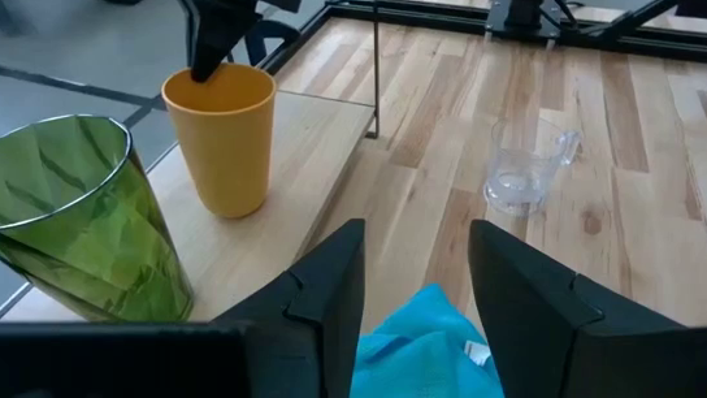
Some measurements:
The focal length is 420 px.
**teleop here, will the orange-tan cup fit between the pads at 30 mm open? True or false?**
False.

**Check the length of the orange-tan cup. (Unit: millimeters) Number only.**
131

